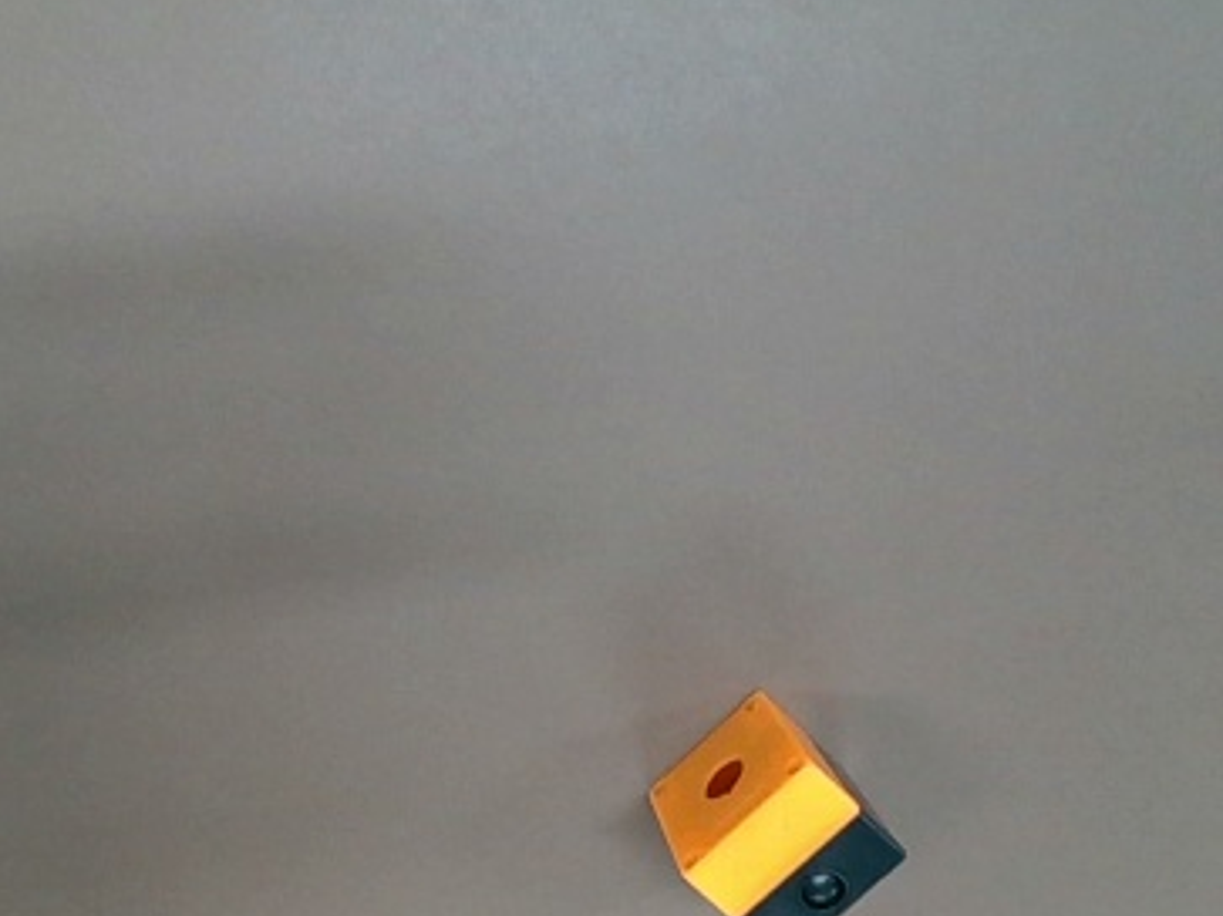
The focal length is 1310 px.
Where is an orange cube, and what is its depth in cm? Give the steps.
Position in the image: (773, 830)
Edge pixels: (696, 750), (838, 911)
Apparent size = √((838 - 696)² + (911 - 750)²) = 215 px
Physical size ≈ 9.1 cm
Distance from the camera = focal length · physical size / apparent size = 1310 · 9.1 / 215 = 55.4 cm
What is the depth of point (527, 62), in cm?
49.5
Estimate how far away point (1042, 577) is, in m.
0.581
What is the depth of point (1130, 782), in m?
0.620
